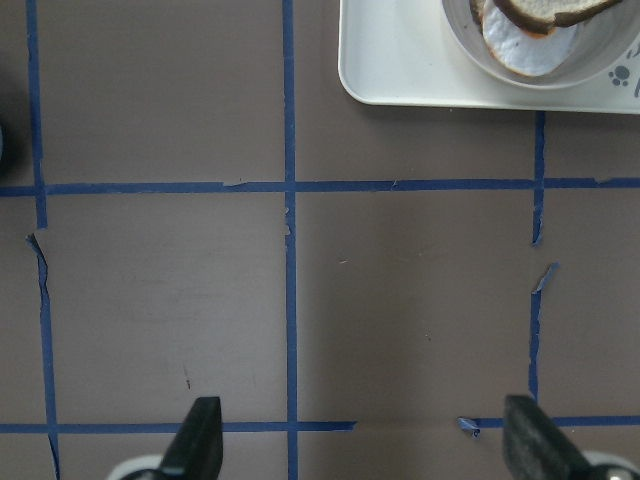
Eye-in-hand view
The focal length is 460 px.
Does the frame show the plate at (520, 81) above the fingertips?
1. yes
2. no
1. yes
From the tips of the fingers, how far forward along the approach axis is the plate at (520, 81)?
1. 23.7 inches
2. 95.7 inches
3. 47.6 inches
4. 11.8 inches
4. 11.8 inches
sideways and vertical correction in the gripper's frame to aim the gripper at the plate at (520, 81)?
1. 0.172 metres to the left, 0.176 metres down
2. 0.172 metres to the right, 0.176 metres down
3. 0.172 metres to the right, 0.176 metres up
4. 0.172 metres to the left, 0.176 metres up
3. 0.172 metres to the right, 0.176 metres up
